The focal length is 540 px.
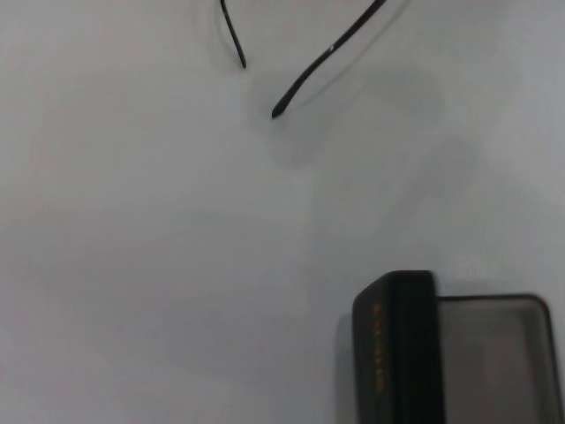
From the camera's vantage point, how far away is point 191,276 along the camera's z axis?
0.29 meters

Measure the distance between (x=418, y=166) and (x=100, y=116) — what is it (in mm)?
192

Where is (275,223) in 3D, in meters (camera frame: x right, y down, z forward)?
(0.000, 0.005, 0.286)

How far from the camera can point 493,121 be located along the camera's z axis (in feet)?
0.91

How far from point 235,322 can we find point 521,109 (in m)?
0.18

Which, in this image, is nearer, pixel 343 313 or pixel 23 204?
pixel 343 313

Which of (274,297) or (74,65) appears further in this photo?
(74,65)

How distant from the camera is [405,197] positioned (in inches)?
10.81

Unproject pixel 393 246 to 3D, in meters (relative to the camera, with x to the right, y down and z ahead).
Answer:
(0.058, 0.016, 0.269)

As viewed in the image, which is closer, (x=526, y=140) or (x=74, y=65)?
(x=526, y=140)

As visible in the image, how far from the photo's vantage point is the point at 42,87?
347 mm

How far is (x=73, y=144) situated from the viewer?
1.081ft

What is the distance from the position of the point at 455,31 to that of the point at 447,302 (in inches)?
5.81

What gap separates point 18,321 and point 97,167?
0.10 metres

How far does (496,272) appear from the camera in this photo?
0.834 ft

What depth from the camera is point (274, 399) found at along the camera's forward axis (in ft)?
0.85

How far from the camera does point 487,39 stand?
289 mm

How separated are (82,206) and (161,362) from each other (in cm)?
10.5

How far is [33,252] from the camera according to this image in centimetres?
31.5

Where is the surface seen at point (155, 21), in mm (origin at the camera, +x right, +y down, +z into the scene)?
(-76, -122, 342)

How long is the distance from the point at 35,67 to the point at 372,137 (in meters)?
0.22
